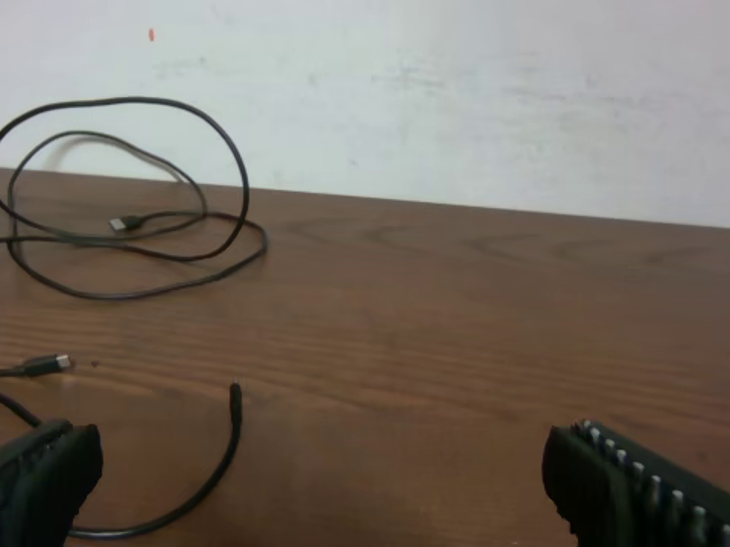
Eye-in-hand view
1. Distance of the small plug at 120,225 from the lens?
0.474 m, roughly.
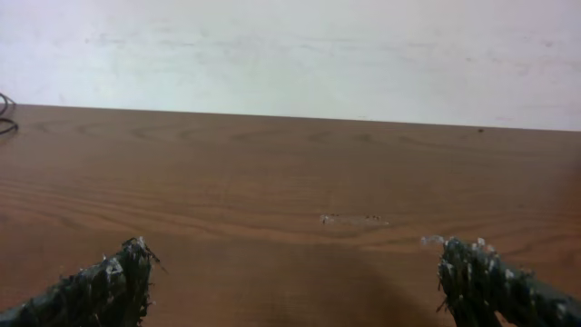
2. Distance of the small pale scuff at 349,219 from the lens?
0.354 m, roughly.
